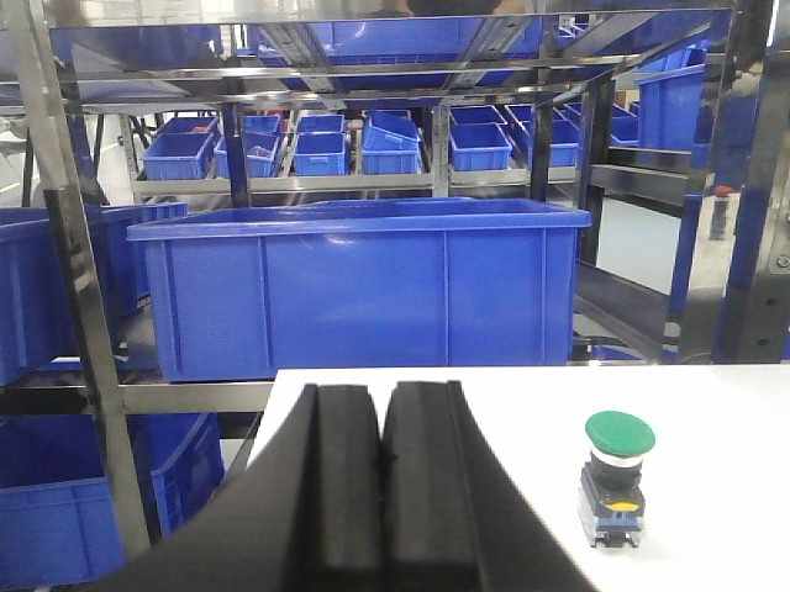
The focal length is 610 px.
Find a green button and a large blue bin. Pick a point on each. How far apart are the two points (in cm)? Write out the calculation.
Green button: at (616, 476), depth ≈ 35.2 cm
Large blue bin: at (359, 290), depth ≈ 61.8 cm
Offset in the image plane ≈ 18.4 cm
Depth offset = 61.8 - 35.2 = 26.6 cm
Straight-line distance = sqrt(offset in the image plane^2 + depth offset^2) = sqrt(18.4^2 + 26.6^2) = 32.3 cm
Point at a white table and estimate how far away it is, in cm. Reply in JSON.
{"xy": [691, 408], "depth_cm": 48.4}
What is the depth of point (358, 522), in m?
0.080
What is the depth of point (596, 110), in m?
1.181
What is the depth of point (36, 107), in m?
0.578
